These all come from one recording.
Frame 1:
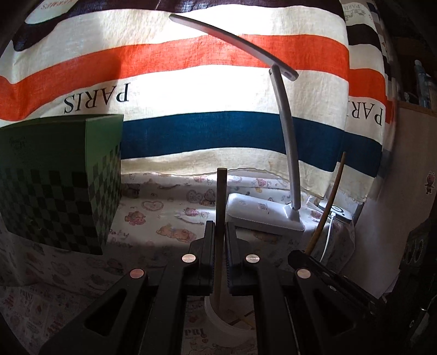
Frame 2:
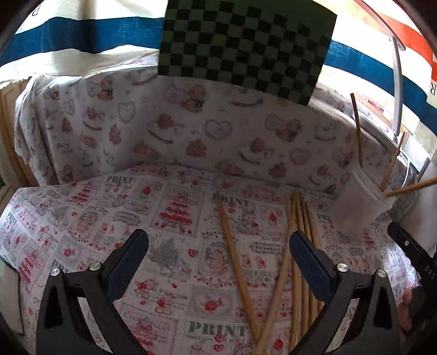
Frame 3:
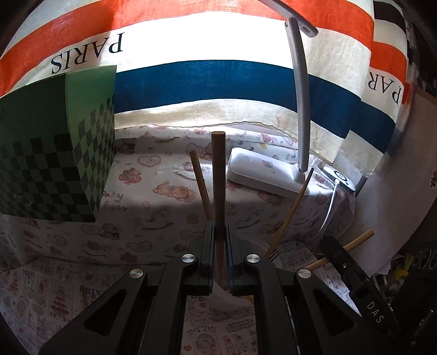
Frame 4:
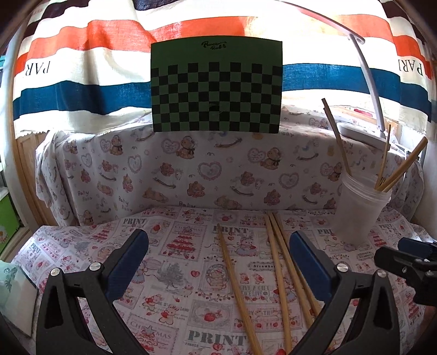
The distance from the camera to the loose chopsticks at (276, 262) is seven inches.
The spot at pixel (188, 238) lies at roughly nine inches from the camera.
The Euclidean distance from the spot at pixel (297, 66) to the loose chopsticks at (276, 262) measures fifteen inches.
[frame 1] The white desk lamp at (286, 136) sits eight inches from the camera.
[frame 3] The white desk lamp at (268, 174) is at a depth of nine inches.
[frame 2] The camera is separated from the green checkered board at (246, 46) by five inches.
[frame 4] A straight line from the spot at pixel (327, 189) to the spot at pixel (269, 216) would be five inches long.
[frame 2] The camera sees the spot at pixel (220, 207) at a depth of eight inches.
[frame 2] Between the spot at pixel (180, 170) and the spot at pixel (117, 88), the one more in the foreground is the spot at pixel (117, 88).
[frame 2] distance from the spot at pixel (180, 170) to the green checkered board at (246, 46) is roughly eight inches
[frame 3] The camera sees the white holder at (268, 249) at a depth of eight inches.
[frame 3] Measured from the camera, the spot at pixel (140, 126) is nine inches away.
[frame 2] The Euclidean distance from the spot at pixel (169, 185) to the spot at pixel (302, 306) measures nine inches.
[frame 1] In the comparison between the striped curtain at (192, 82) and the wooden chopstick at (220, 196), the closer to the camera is the wooden chopstick.
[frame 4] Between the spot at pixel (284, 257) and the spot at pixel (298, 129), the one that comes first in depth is the spot at pixel (284, 257).
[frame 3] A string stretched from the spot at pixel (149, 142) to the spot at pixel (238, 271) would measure nine inches.
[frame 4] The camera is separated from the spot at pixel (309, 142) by nine inches.
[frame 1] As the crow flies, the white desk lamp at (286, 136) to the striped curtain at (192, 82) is six inches.
